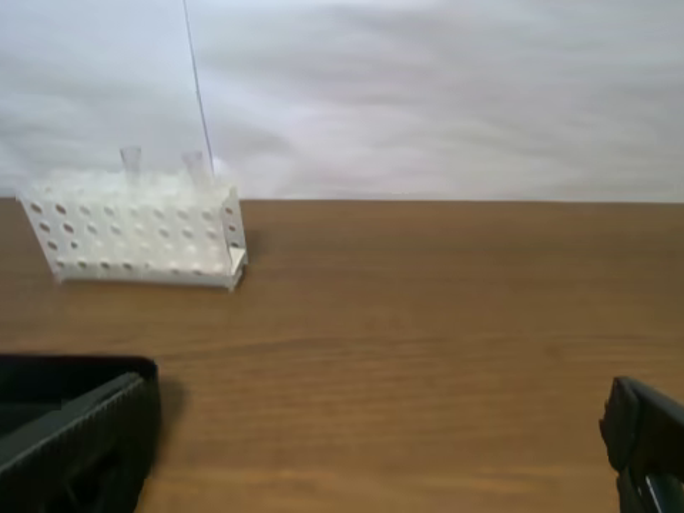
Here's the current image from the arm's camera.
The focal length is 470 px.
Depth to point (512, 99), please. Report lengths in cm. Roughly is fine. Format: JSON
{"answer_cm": 53}
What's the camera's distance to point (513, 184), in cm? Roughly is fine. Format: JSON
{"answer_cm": 58}
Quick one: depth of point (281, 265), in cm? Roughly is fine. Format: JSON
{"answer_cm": 48}
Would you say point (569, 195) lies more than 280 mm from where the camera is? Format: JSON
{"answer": true}
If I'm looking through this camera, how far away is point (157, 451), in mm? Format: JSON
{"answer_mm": 97}
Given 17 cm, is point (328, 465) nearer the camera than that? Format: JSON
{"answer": false}
